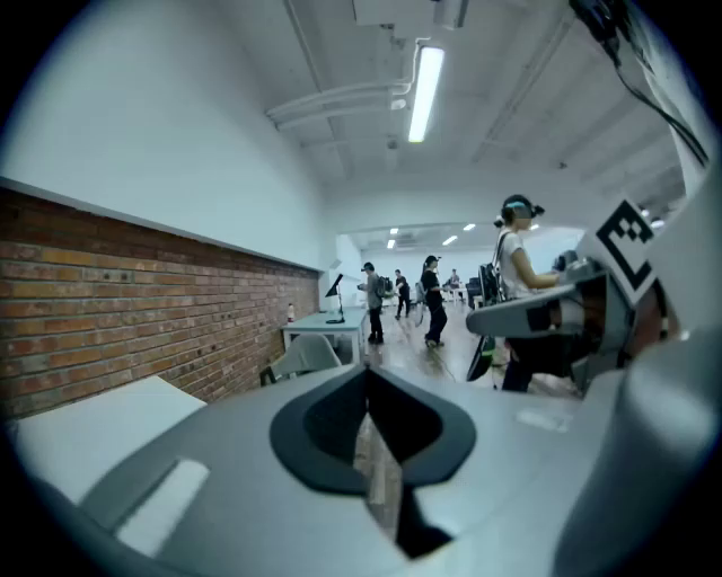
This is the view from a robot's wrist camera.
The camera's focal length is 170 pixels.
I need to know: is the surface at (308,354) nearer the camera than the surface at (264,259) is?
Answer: yes
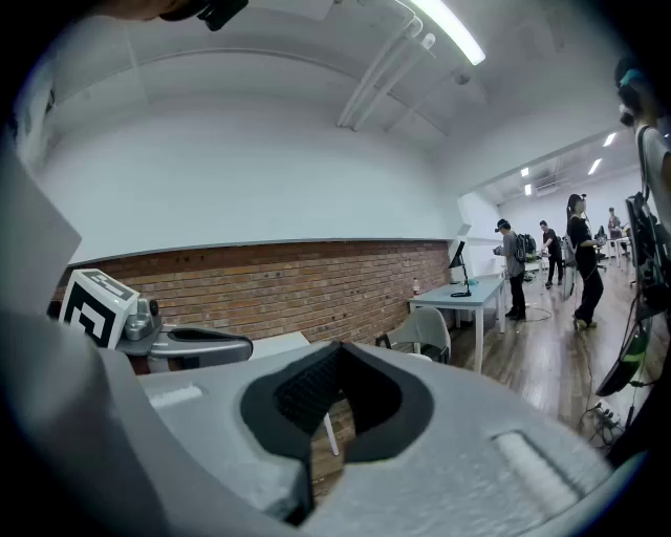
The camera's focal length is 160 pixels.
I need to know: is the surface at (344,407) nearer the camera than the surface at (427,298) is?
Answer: yes
